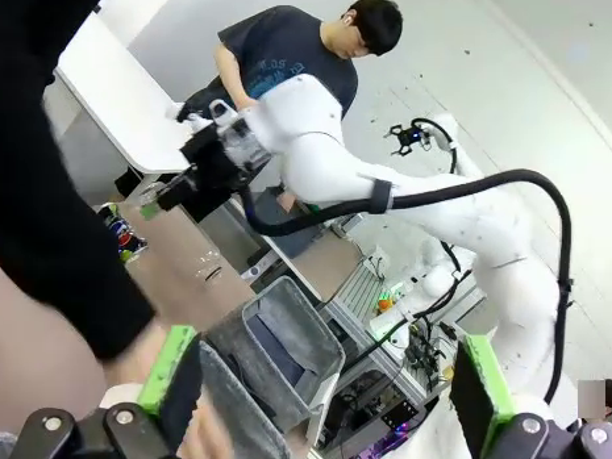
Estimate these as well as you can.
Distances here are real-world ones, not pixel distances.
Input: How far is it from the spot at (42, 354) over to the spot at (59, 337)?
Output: Estimated: 5.6 centimeters.
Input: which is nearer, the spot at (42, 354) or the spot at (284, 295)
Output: That would be the spot at (42, 354).
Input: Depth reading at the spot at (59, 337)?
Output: It's roughly 62.3 centimeters from the lens.
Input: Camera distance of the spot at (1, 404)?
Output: About 45.1 centimeters.
